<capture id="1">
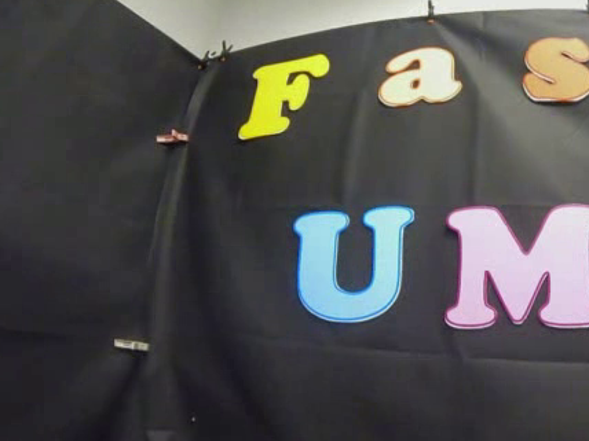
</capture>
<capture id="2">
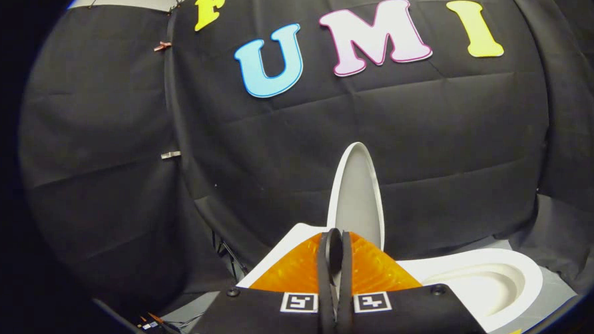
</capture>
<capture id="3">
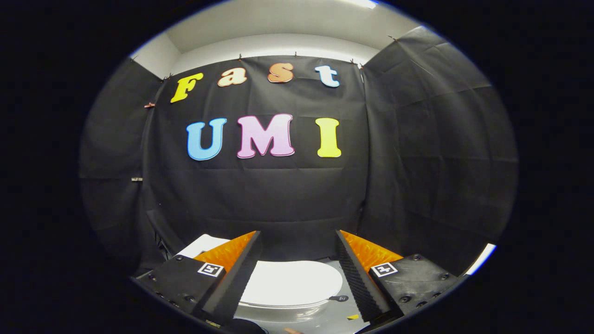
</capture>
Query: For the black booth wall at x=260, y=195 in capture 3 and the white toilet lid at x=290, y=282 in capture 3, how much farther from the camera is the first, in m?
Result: 0.42
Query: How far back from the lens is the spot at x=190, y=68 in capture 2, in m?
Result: 0.95
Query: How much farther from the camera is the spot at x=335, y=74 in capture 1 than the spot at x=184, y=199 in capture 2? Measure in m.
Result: 0.29
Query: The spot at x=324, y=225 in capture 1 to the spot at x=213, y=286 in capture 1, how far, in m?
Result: 0.37
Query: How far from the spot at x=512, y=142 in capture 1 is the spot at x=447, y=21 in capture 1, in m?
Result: 0.63
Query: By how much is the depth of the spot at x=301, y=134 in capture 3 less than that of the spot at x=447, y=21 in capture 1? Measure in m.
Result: 0.39
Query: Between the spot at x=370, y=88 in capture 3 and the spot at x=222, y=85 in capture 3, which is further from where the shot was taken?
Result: spot at x=370, y=88 in capture 3
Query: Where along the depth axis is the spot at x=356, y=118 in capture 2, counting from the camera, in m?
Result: 0.68
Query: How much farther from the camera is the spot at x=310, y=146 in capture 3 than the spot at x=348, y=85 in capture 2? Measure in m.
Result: 0.26
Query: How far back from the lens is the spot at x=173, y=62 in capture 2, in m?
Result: 1.00
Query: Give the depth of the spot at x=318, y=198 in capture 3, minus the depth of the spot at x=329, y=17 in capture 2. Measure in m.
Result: 0.30
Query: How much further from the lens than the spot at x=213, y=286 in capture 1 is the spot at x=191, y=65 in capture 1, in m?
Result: 0.46
